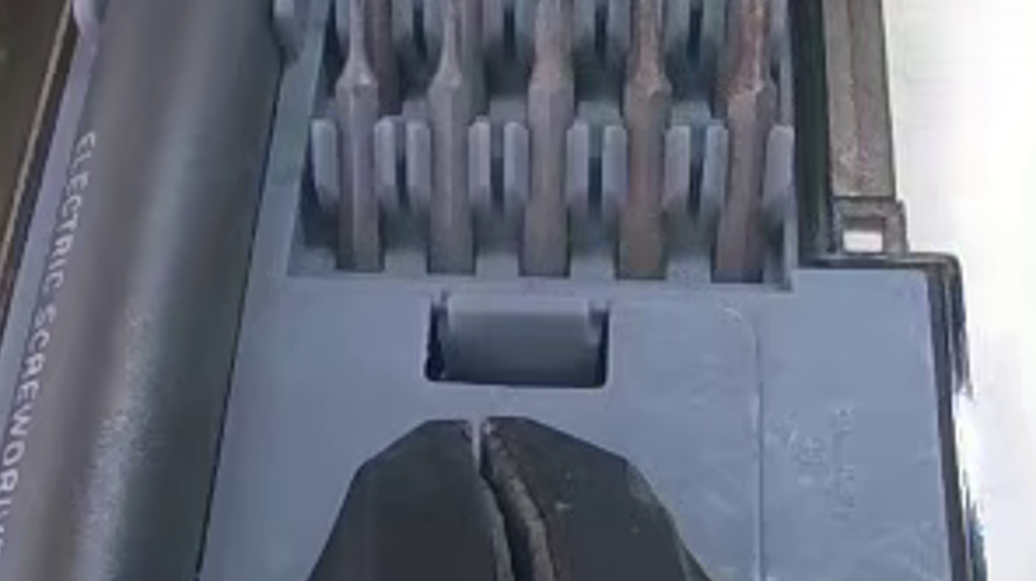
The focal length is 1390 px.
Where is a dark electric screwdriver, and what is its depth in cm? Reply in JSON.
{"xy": [96, 495], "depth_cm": 9.4}
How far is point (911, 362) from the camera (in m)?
0.102
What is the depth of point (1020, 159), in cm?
11.8
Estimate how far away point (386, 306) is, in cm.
10.8
